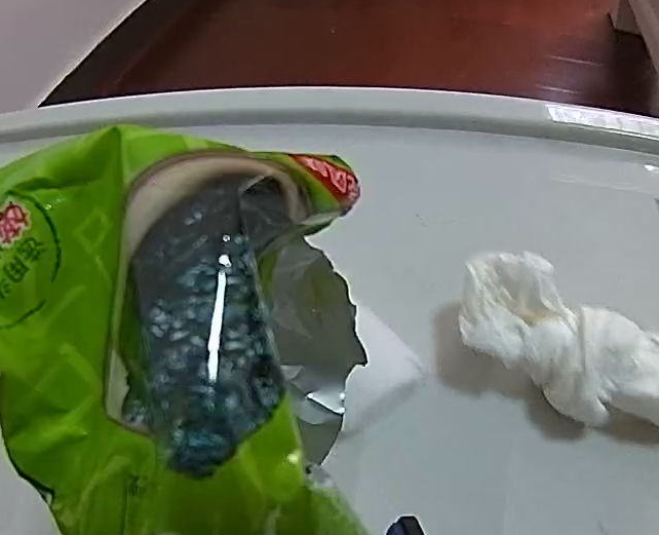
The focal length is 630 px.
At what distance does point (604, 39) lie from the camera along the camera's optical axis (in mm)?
1193

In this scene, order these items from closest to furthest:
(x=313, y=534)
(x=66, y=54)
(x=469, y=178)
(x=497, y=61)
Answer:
(x=313, y=534), (x=469, y=178), (x=66, y=54), (x=497, y=61)

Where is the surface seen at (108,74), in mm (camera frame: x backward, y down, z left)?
(-1123, -384, 408)

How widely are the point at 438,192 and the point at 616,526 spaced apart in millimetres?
164

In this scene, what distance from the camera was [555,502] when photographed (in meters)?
0.18

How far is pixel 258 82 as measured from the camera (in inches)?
44.64

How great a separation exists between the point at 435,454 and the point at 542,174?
0.16 m

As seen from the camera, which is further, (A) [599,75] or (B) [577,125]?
(A) [599,75]

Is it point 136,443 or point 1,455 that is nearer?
point 136,443

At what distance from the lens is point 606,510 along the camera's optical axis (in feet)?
0.58

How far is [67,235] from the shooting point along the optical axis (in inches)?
2.95

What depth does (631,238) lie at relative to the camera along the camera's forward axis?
25.7cm

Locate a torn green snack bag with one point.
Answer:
(195, 456)

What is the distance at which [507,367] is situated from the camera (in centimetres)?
21.9

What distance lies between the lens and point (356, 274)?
0.26 meters

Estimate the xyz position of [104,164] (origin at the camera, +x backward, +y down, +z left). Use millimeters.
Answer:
(-78, -14, 29)

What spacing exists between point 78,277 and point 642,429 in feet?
0.64

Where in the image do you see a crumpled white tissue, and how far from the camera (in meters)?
[580, 348], 0.187 meters

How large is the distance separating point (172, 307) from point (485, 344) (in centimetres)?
14.7
